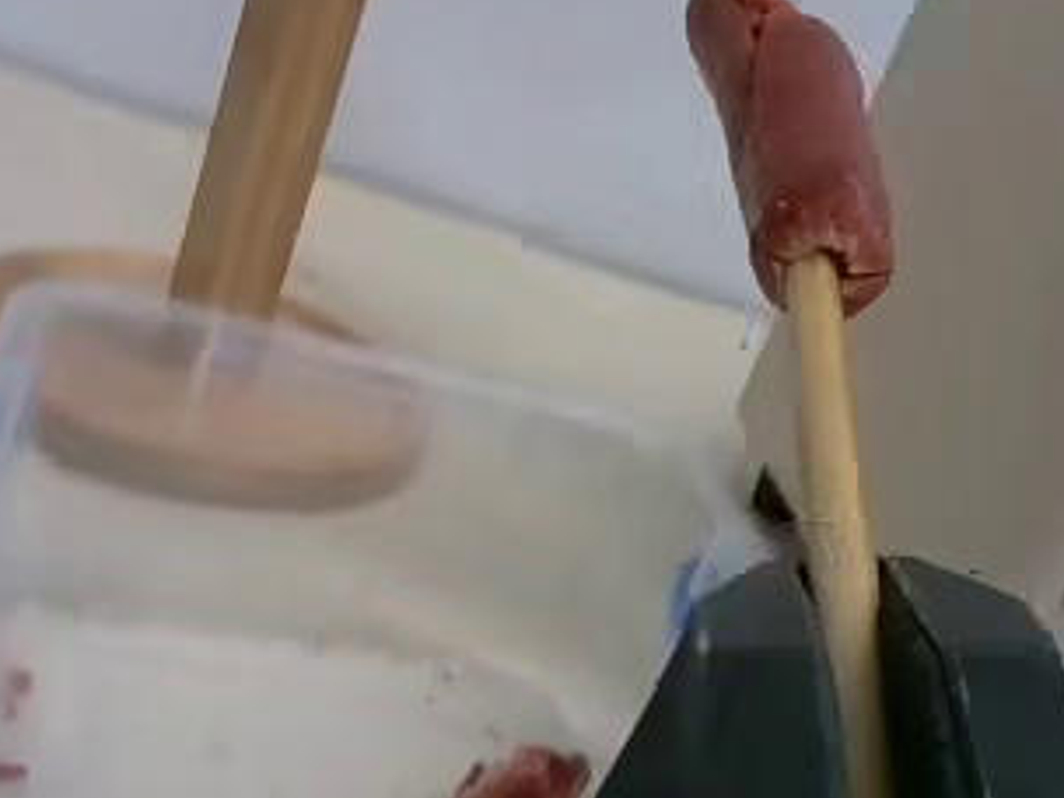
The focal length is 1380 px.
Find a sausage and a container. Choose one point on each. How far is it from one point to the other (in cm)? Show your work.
Sausage: at (782, 71), depth: about 12.8 cm
Container: at (141, 684), depth: about 27.1 cm
Gap in the image plane: about 14.1 cm
Depth gap = 27.1 - 12.8 = 14.3 cm
Distance = sqrt(gap in the image plane^2 + depth gap^2) = sqrt(14.1^2 + 14.3^2) = 20.1 cm
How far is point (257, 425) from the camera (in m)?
0.350
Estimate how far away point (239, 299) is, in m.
0.371
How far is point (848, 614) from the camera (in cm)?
8.9
